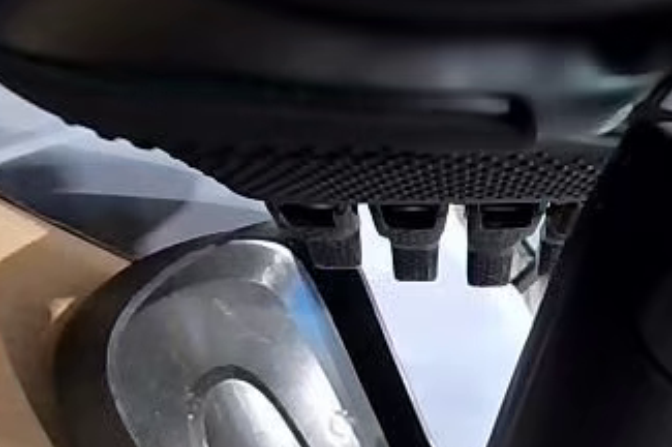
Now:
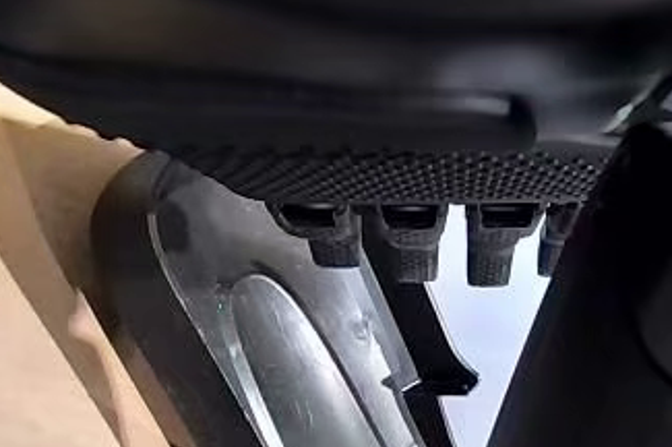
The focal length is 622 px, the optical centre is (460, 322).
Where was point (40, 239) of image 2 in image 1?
[4, 361]
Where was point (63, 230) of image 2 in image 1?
[29, 351]
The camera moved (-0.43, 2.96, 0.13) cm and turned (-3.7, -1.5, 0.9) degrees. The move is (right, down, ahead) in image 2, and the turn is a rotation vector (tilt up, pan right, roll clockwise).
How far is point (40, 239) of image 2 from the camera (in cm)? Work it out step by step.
In image 1: (4, 361)
Lens distortion: small
Corrected for the turn = (4, 361) rotated by (3.7, 1.5, -0.9) degrees = (30, 327)
Parallax in y = 327 - 239 = 88 px
Pixels from centre = 327 - 322 = 5 px
Depth = (focal length · move down - pixels from centre · move ahead) / parallax = (622 · 2.96 - 5 · 0.13) / 88 = (1841.12 - 0.65) / 88 = 1840.47 / 88 = 20.9 cm
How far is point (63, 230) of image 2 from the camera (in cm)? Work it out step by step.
In image 1: (29, 351)
Lens distortion: small
Corrected for the turn = (29, 351) rotated by (3.7, 1.5, -0.9) degrees = (53, 317)
Parallax in y = 317 - 230 = 87 px
Pixels from centre = 317 - 322 = -5 px
Depth = (focal length · move down - pixels from centre · move ahead) / parallax = (622 · 2.96 - (-5) · 0.13) / 87 = (1841.12 - (-0.65)) / 87 = 1841.77 / 87 = 21.2 cm
